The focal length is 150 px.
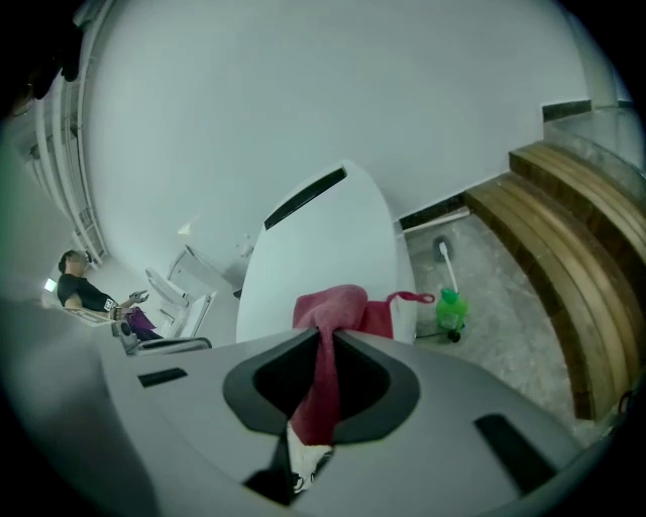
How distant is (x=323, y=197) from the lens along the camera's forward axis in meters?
0.356

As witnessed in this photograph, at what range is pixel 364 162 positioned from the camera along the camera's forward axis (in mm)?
568

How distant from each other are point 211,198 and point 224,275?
0.806 m

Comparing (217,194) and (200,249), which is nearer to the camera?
(217,194)

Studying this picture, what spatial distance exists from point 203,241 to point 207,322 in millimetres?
637

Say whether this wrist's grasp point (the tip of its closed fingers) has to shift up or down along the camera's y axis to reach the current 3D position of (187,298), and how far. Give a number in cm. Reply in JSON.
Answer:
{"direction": "down", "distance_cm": 33.8}

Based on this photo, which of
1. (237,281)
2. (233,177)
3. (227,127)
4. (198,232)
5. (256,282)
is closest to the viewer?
(256,282)

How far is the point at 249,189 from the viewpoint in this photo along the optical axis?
2.302ft

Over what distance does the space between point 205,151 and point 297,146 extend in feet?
1.607

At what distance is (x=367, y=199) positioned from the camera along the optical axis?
25.9cm

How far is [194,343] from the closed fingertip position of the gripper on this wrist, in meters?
0.140

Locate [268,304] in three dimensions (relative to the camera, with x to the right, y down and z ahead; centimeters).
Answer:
(-10.1, 9.2, 26.9)

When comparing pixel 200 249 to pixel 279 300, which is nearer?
pixel 279 300

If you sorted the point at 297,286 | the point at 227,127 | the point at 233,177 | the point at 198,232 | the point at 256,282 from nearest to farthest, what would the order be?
1. the point at 297,286
2. the point at 256,282
3. the point at 227,127
4. the point at 233,177
5. the point at 198,232

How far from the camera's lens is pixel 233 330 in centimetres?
84.6

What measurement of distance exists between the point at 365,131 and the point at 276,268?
1.957ft

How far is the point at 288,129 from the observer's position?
1.646 feet

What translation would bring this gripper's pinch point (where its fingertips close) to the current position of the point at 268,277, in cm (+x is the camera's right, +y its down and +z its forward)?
(-11.0, -0.6, 21.1)

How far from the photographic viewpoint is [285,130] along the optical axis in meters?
0.505

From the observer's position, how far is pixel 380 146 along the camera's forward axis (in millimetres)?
514

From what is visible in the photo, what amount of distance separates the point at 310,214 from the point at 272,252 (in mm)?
134

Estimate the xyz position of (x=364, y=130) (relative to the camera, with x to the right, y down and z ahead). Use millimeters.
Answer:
(162, -483, 479)

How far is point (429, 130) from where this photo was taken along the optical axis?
1.396 feet

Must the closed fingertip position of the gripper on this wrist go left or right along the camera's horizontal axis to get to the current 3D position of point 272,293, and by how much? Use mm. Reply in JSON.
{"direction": "left", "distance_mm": 92}

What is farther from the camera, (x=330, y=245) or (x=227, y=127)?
(x=227, y=127)

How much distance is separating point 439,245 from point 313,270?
0.587m

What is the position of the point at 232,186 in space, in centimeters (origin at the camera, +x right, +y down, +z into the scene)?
(-47.7, -36.7, 69.3)
